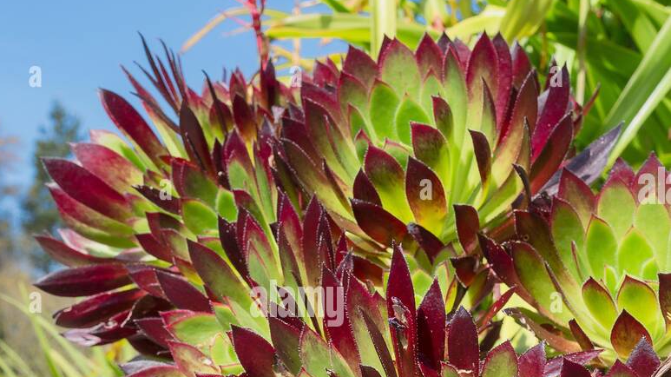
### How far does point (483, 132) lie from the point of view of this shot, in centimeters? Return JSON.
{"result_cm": 61.8}

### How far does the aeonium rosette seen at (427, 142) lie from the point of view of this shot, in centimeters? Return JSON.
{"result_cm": 60.0}

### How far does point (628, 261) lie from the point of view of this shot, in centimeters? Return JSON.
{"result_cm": 57.6}

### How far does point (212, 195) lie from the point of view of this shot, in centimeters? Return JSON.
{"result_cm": 68.9}

